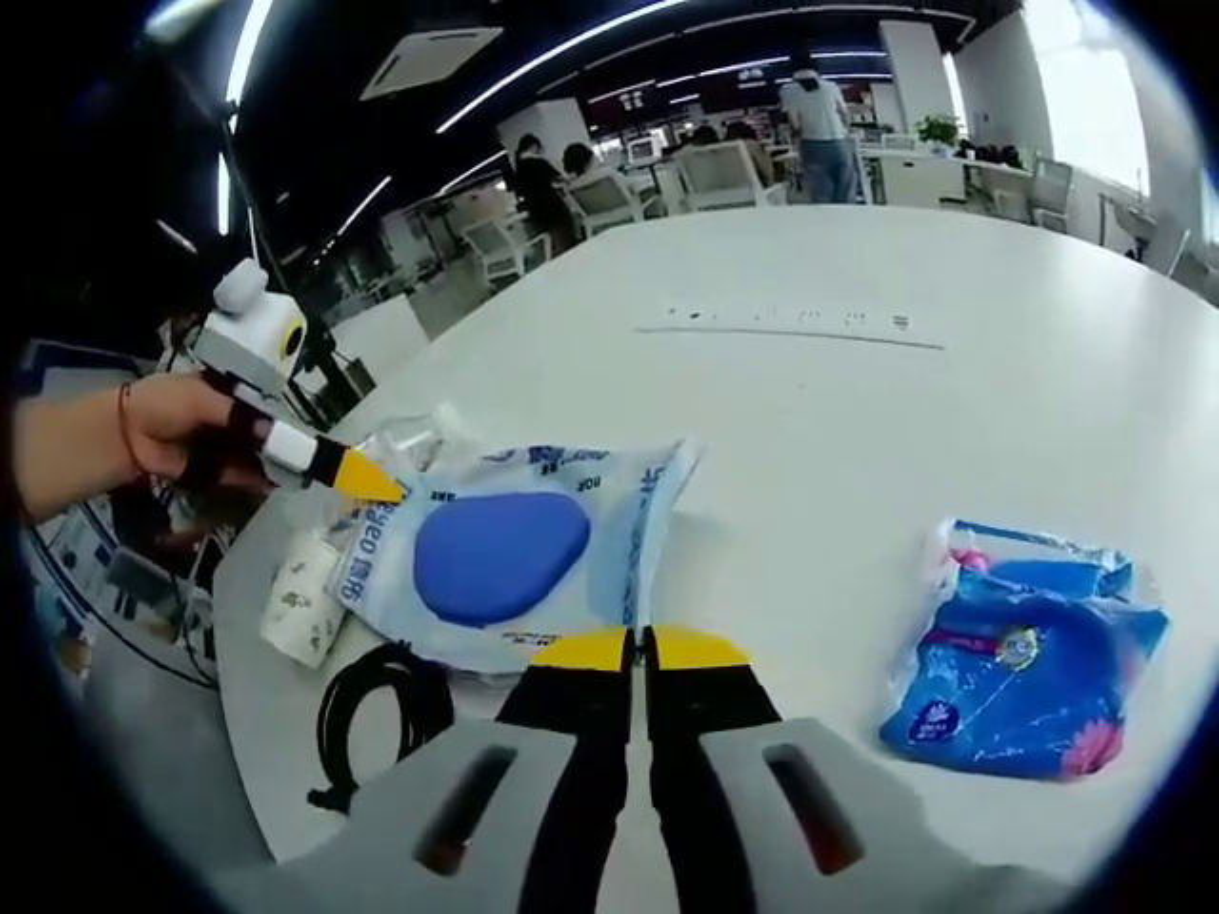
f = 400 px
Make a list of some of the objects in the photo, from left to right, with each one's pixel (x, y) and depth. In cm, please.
- black coiled cable: [421, 690], 15.1 cm
- white blue wipes pack: [488, 562], 17.4 cm
- white chair: [501, 256], 285.2 cm
- white chair: [602, 198], 243.2 cm
- white chair: [722, 176], 191.7 cm
- white chair: [865, 178], 189.2 cm

